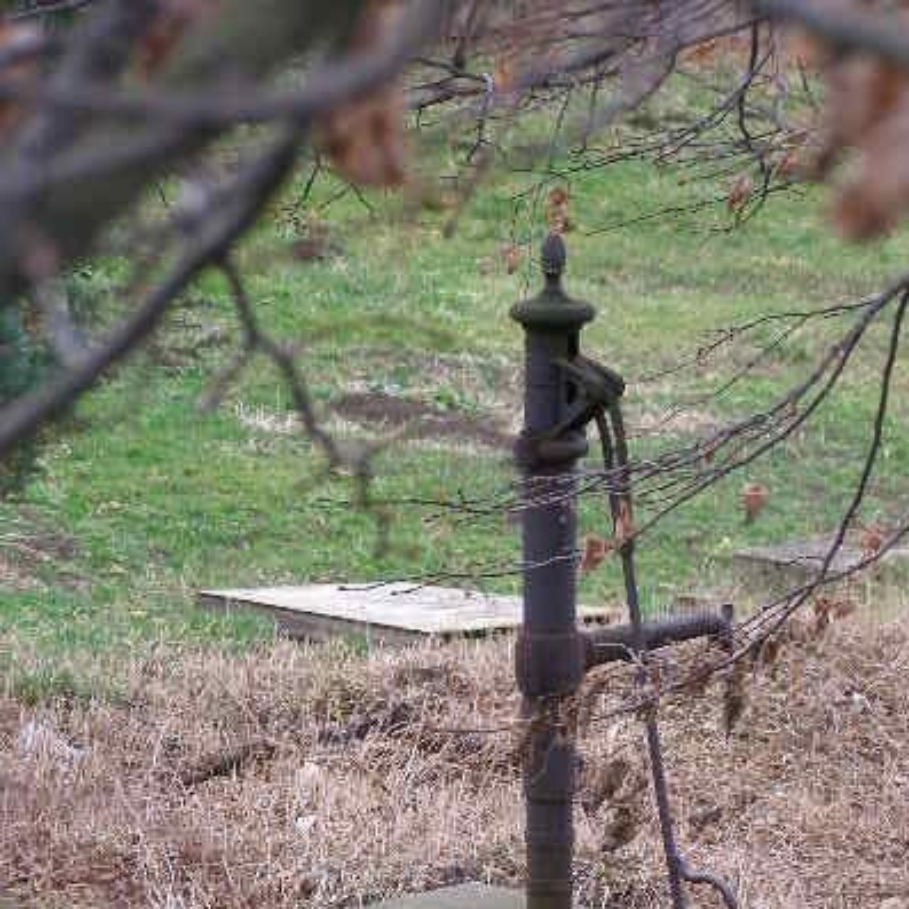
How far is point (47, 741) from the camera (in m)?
12.032
